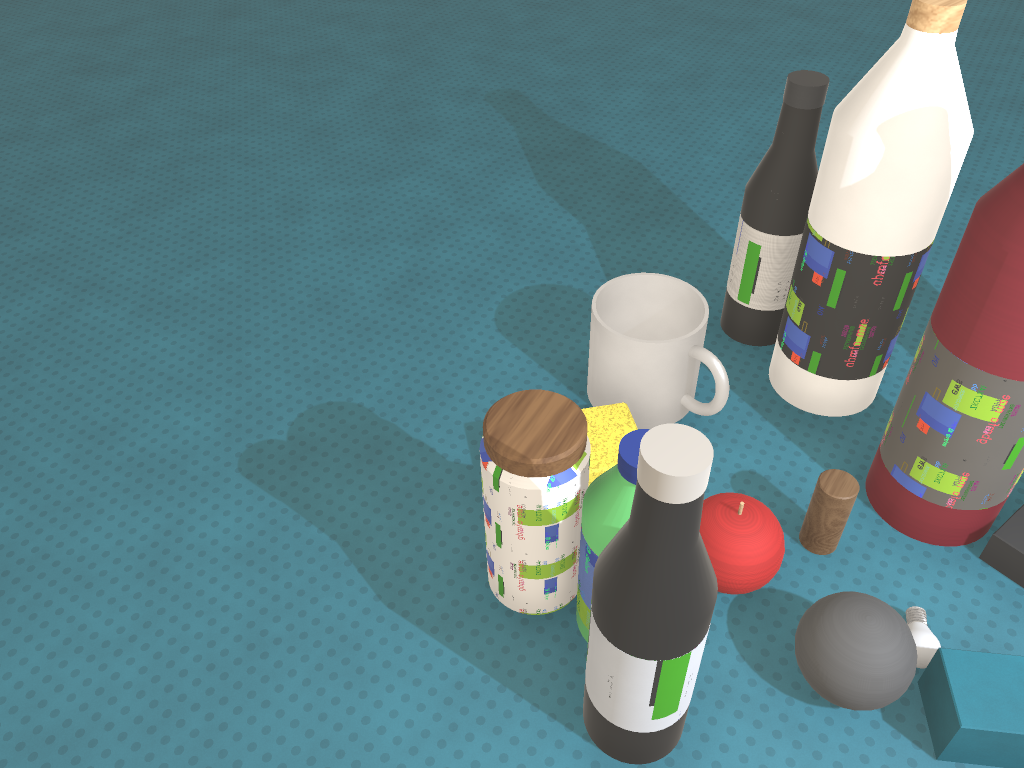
Judging by eye, the mug near (651, 365) is 63.2 cm from the camera.
From the viewpoint of this photo, point (775, 323) is 73.5 cm away.
In camera coordinates, the jar near (534, 498) has a depth of 46.8 cm.
Looking at point (1002, 173) and point (848, 478), the one further back is point (1002, 173).
Given the bottle near (874, 217) and point (348, 83), the farther one from the lens is point (348, 83).
The segment joining the bottle near (874, 217) and the jar near (534, 498) has a length of 30.4 cm.
The estimated depth of point (29, 489) from the camera is 64.3 cm.
